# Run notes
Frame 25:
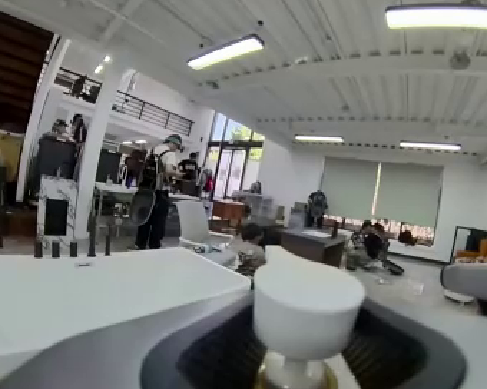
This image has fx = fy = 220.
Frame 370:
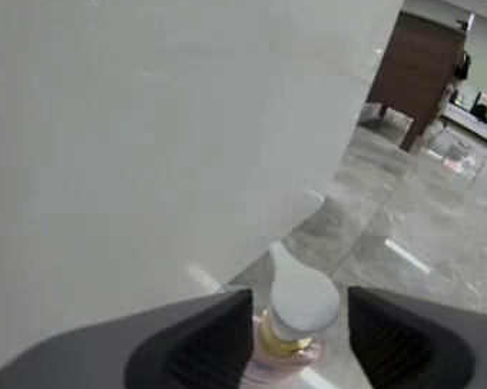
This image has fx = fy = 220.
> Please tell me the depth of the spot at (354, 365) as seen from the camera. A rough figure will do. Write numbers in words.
twenty-seven centimetres
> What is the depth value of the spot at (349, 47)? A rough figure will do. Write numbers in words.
twenty-three centimetres
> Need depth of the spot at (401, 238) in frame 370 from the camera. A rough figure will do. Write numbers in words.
forty-nine centimetres
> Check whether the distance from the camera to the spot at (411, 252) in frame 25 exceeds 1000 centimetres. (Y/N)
N
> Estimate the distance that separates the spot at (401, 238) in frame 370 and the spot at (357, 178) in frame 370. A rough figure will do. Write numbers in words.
twenty-nine centimetres
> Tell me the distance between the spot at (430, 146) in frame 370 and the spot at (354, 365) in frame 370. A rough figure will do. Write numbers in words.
one hundred seventy-two centimetres
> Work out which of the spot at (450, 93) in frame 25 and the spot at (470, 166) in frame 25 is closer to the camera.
the spot at (450, 93) in frame 25
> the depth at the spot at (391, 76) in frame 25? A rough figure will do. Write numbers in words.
two hundred ten centimetres
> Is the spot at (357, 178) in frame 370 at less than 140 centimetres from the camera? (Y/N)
Y
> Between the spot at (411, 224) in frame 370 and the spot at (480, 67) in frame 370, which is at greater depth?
the spot at (480, 67) in frame 370
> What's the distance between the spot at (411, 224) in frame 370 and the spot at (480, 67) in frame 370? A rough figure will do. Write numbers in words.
five hundred thirty-four centimetres
